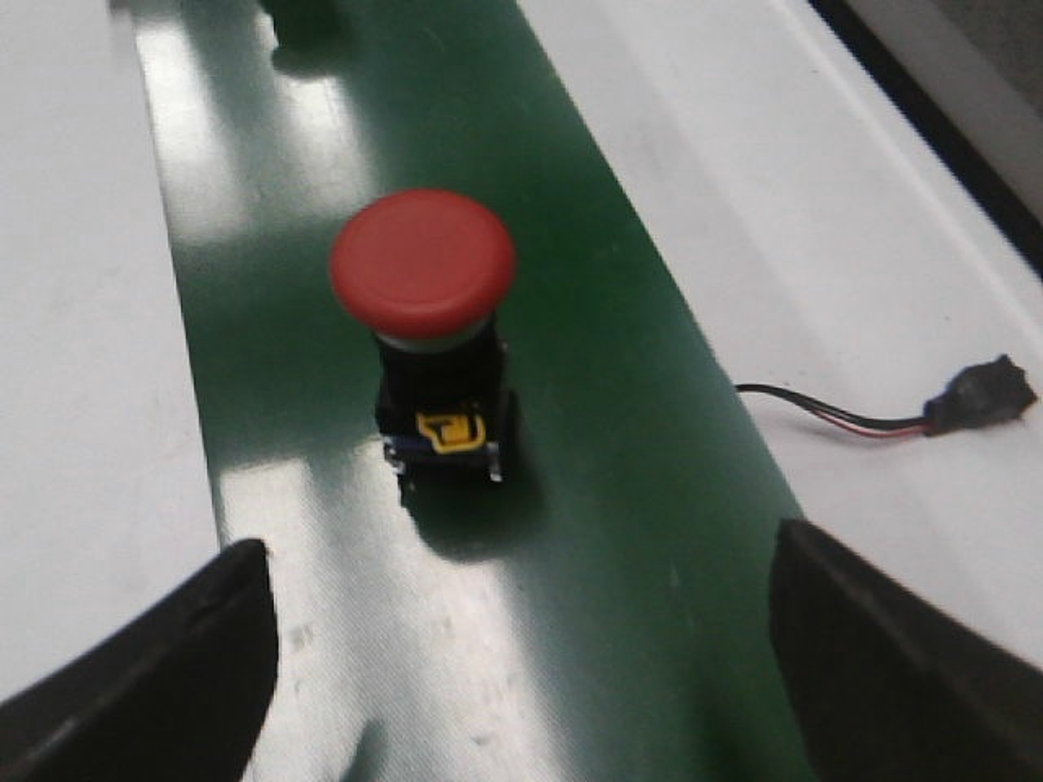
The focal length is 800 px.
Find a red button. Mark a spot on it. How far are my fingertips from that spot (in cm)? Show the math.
Where the fingertips would meet: pixel (537, 592), depth ≈ 11.7 cm
Red button: pixel (421, 264), depth ≈ 12.5 cm
Forward = object depth - fingertip depth = 12.5 - 11.7 = 0.8 cm
Right of the fingertips ≈ -1.8 cm
Down from the fingertips ≈ -4.9 cm
Straight-line distance = √(forward² + right² + down²) = √(0.8² + (-1.8)² + (-4.9)²) = 5.3 cm
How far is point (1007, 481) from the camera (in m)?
0.29
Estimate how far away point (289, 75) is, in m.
0.30
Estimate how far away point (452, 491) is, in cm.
21.5
